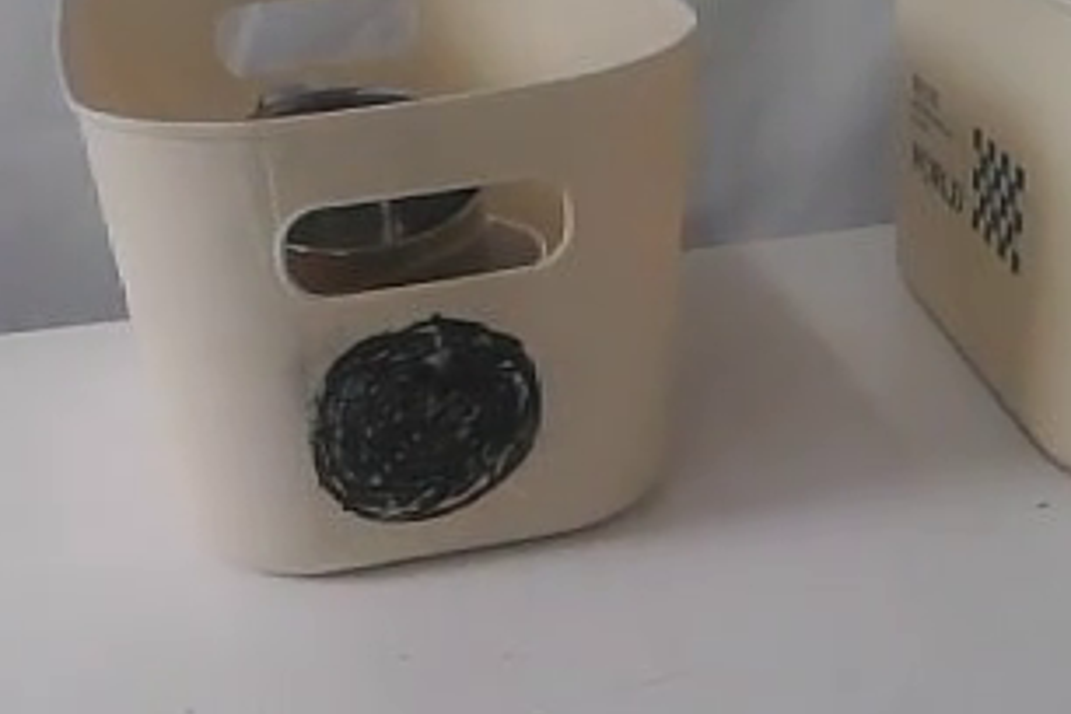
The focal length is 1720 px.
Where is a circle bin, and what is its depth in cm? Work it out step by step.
Position in the image: (407, 404)
Edge pixels: (124, 276), (685, 193)
Size in the image = sqrt((685 - 124)**2 + (276 - 193)**2) = 567 px
Actual size ~ 15.8 cm
Depth = focal length * actual size / size in the image = 1720 * 15.8 / 567 = 47.9 cm
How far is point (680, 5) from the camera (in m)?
0.486
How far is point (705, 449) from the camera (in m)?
0.576
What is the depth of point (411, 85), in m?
0.677
